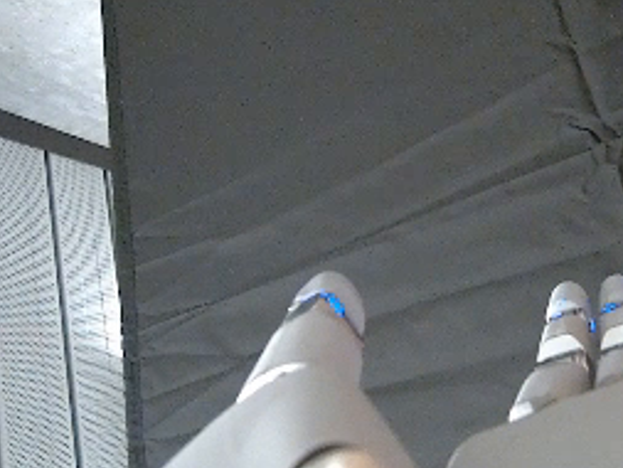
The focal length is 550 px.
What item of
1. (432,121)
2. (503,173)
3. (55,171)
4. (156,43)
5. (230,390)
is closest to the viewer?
(503,173)

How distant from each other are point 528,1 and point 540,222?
26.0 cm

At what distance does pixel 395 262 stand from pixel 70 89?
51.91 inches

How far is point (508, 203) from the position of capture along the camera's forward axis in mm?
624

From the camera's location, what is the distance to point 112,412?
1.799 metres

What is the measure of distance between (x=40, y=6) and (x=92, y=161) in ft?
1.945

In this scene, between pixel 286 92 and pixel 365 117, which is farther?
pixel 286 92

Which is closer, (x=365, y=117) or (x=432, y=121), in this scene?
(x=432, y=121)

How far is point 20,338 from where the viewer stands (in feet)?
5.526

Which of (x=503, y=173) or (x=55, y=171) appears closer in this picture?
(x=503, y=173)

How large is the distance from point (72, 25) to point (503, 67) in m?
1.183

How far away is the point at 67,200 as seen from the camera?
1.884 m

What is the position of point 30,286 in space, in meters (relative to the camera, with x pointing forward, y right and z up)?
(1.739, -0.702, -0.132)

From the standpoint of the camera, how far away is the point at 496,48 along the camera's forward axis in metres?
0.657

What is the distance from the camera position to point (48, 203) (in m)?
1.836

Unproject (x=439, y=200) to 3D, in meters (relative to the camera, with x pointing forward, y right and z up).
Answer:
(0.682, 0.163, 0.039)

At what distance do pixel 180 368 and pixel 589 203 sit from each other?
2.058 feet

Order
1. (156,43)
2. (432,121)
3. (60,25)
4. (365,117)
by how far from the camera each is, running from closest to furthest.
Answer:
(432,121) < (365,117) < (156,43) < (60,25)

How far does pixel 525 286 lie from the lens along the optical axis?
0.601 metres

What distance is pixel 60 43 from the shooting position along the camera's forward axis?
157.1 cm

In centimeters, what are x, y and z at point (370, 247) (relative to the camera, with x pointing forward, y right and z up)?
(73.7, 8.2, -1.7)

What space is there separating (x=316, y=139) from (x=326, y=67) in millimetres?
98

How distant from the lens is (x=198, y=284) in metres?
0.903
